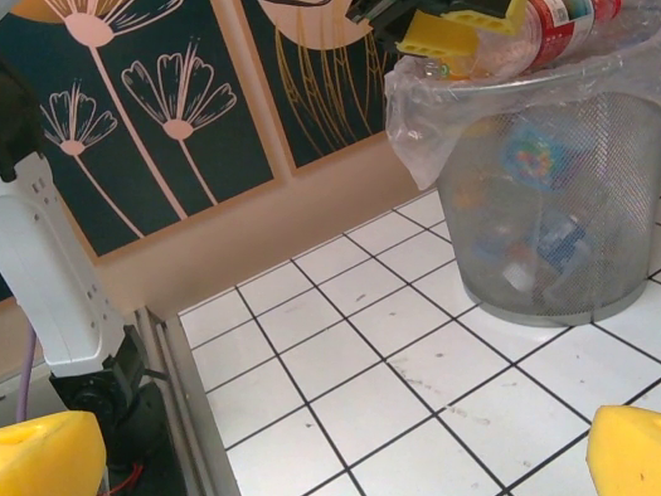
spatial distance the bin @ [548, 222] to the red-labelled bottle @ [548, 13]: 7.0 inches
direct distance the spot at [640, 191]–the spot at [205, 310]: 23.1 inches
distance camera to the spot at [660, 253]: 23.1 inches
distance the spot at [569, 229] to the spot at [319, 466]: 12.8 inches
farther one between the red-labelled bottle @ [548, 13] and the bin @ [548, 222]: the bin
